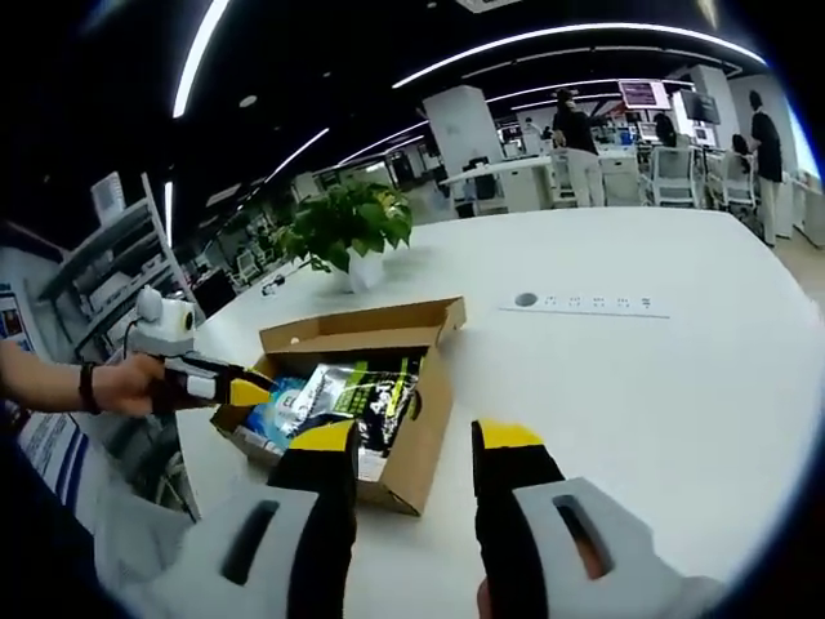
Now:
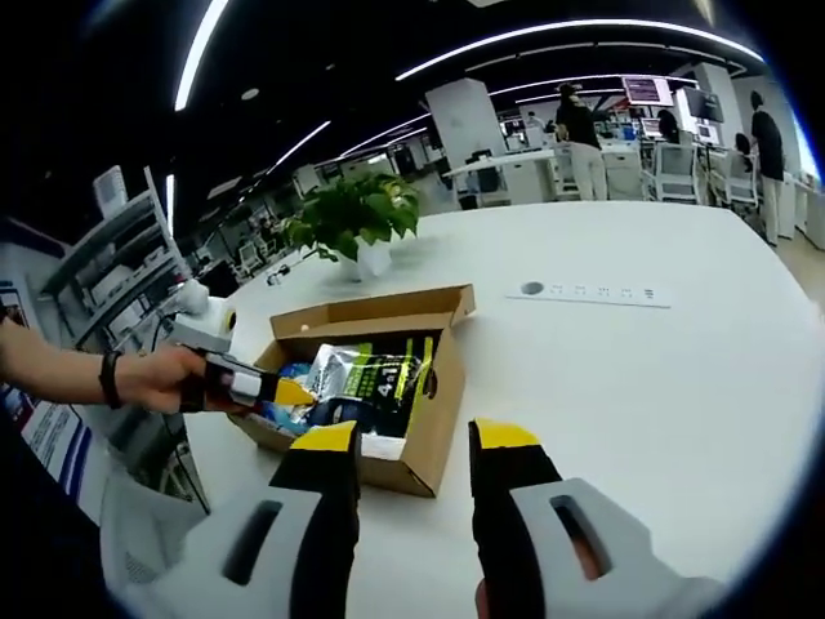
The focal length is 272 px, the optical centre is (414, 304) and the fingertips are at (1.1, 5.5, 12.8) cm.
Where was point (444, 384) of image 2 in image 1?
[428, 405]
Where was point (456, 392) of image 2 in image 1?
[443, 412]
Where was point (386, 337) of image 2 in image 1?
[373, 353]
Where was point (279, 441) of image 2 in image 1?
[267, 456]
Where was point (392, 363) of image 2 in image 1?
[386, 380]
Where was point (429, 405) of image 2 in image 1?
[413, 426]
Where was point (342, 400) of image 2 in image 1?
[333, 416]
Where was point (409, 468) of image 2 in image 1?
[389, 490]
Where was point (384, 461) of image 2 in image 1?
[365, 481]
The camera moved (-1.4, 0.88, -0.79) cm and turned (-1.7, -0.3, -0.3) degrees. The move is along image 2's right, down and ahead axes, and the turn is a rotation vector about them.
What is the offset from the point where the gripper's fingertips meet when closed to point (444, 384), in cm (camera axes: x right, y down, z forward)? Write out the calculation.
In image 1: (428, 405)
Lens distortion: small
Without the rotation = (428, 405) rotated by (1.7, 0.3, 0.3) degrees = (429, 396)
Parallax in x = 429 - 444 = -15 px
Pixels from centre = 429 - 414 = 15 px
Depth = (focal length * move right - pixels from centre * move ahead) / parallax = (272 * (-1.4) - 15 * (-0.79)) / (-15) = (-380.8 - (-11.85)) / (-15) = -368.95 / (-15) = 24.6 cm
Right of the camera: about 2.8 cm
Down from the camera: about 7.5 cm
Offset = (right, down, depth) - fingertips = (2.8, 7.5, 24.6) - (1.1, 5.5, 12.8) = (1.7, 2.0, 11.8) cm
Between the fingers? no
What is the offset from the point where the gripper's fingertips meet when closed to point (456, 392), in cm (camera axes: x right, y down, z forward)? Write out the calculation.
In image 1: (443, 412)
Lens distortion: too large to triangulate
Depth by eye: about 28.6 cm
Right of the camera: about 4.7 cm
Down from the camera: about 9.7 cm
Offset = (right, down, depth) - fingertips = (4.7, 9.7, 28.6) - (1.1, 5.5, 12.8) = (3.6, 4.2, 15.8) cm
Between the fingers? no
